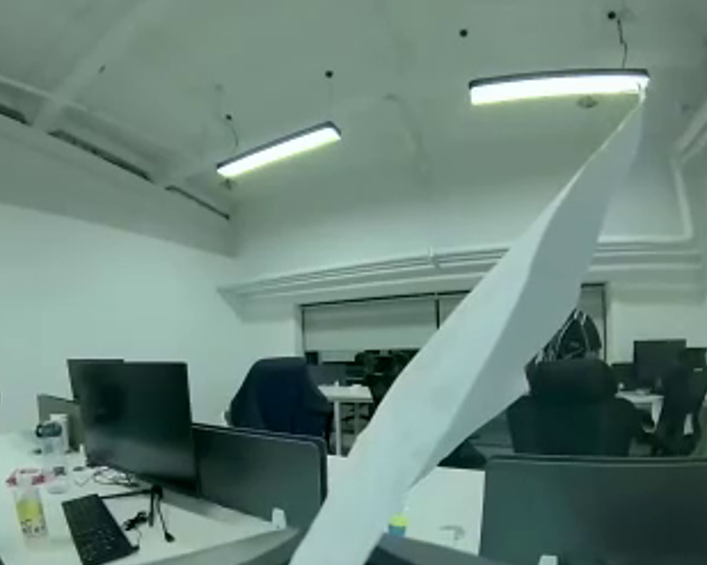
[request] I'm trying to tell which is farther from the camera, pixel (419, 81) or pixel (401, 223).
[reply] Pixel (401, 223)
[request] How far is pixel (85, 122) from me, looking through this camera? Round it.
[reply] 2.9 meters
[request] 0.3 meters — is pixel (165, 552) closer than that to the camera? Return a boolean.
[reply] False
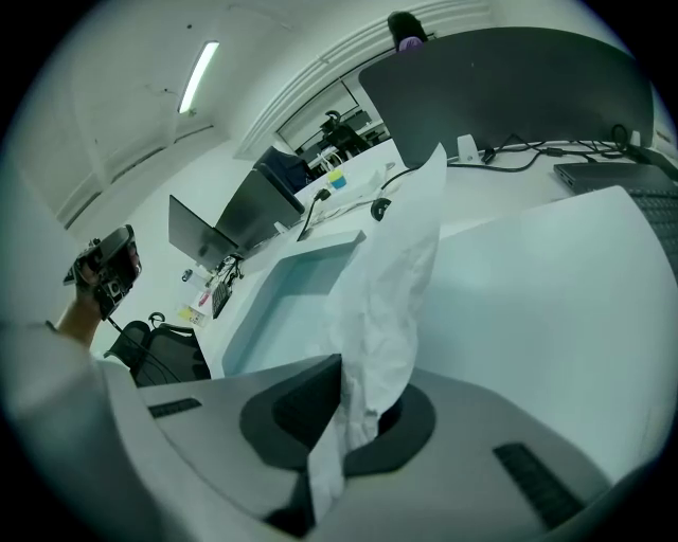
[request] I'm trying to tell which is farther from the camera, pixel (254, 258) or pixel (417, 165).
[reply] Pixel (254, 258)
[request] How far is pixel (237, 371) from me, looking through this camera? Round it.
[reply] 0.3 meters
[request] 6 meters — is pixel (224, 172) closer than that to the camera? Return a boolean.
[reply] True
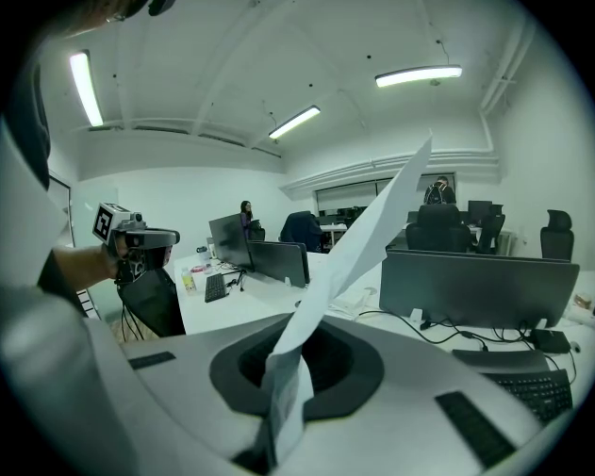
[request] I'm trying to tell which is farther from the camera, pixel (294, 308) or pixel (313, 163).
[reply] Pixel (313, 163)
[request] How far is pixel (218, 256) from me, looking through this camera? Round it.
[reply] 1.2 meters
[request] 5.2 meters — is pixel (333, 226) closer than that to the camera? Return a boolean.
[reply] True
